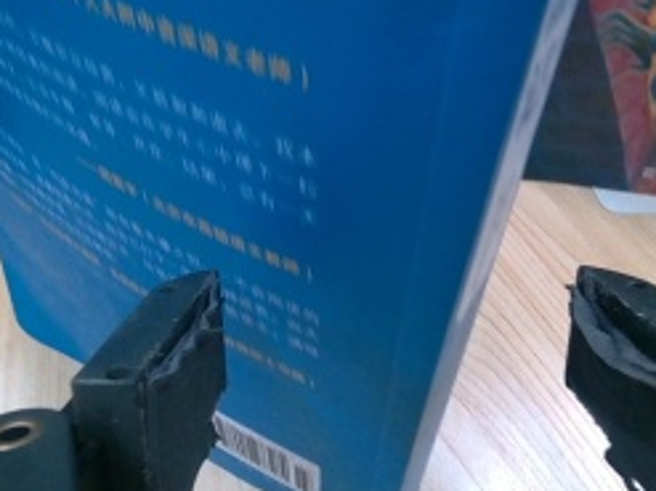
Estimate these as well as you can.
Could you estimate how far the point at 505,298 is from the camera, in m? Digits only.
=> 0.255
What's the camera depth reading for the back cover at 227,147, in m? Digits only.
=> 0.111
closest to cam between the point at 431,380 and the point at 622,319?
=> point at 622,319
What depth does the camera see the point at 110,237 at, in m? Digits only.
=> 0.155
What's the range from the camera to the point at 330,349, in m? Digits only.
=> 0.129
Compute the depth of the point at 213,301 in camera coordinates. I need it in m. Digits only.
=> 0.091
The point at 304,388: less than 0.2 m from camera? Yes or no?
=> yes
